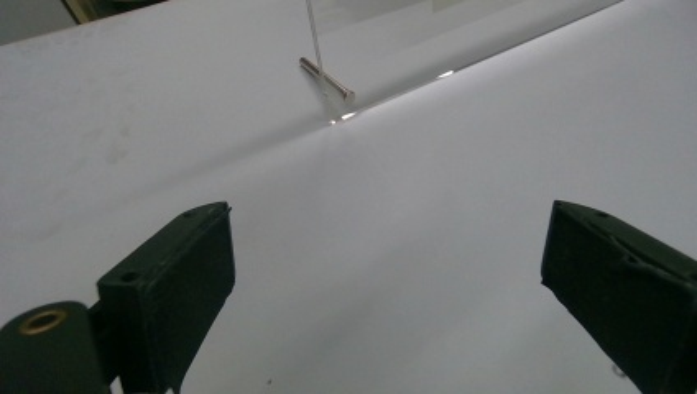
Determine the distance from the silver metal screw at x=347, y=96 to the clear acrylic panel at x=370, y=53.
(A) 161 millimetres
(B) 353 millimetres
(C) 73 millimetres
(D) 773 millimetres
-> C
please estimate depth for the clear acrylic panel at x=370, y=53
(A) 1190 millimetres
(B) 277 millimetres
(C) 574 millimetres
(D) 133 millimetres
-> B
